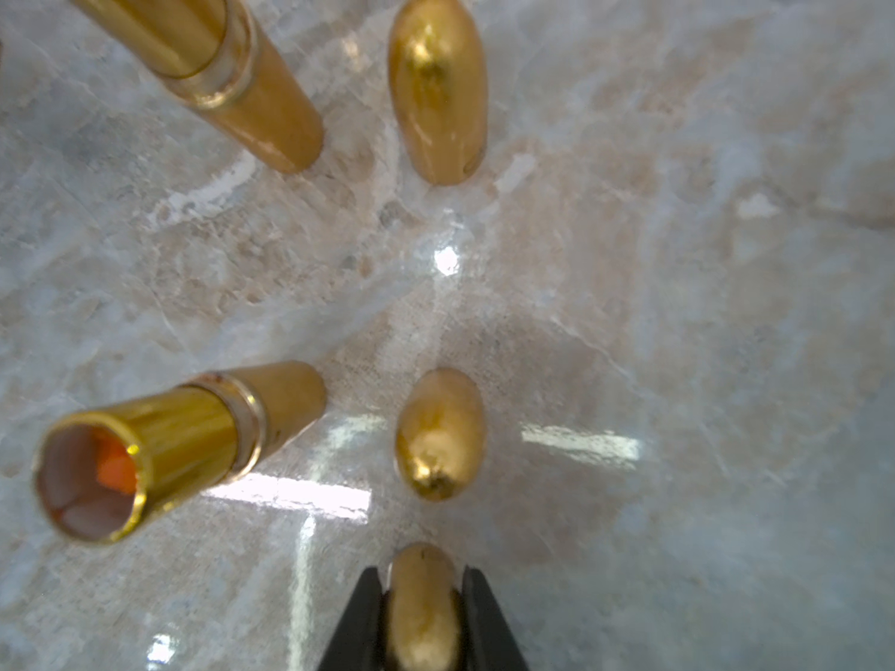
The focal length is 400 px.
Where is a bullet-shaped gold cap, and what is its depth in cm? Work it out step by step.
Pixel: (423, 628)
Edges: (385, 628), (461, 628)
Apparent span = 461 - 385 = 76 px
Actual span ≈ 1.3 cm
Depth = focal length × actual span / apparent span = 400 × 1.3 / 76 = 6.8 cm
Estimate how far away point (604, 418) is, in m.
0.10
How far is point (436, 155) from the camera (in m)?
0.09
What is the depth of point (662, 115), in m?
0.09
